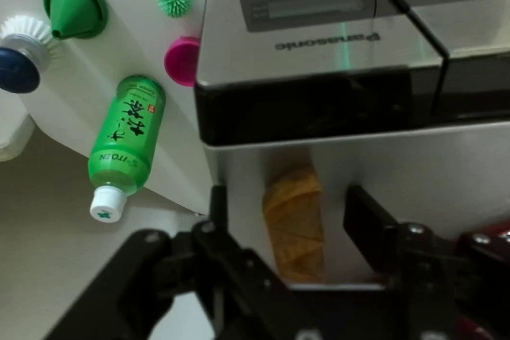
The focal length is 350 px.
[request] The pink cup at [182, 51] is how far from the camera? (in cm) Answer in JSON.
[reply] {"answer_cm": 41.9}
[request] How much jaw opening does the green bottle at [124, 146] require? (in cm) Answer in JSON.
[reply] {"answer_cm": 6.4}
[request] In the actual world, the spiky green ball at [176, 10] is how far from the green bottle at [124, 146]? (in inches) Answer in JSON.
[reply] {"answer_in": 6.3}
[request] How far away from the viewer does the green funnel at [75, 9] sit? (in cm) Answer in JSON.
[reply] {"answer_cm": 38.1}
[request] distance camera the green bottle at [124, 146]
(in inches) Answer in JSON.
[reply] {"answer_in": 15.1}
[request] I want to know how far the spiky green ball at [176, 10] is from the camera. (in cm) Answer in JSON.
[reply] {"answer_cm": 38.9}
